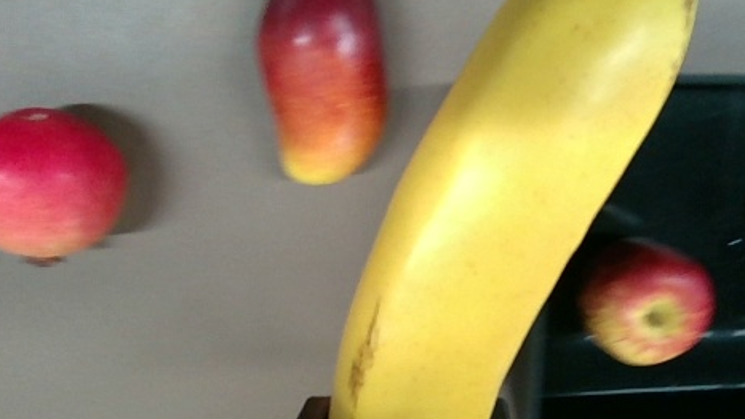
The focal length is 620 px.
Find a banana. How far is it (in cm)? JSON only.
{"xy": [560, 91], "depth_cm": 10.8}
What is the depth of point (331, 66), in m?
0.307
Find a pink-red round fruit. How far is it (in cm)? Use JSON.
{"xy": [39, 179], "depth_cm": 30.2}
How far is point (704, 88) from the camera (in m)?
0.381
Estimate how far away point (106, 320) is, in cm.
40.0
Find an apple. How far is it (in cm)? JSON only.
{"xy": [646, 301], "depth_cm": 35.2}
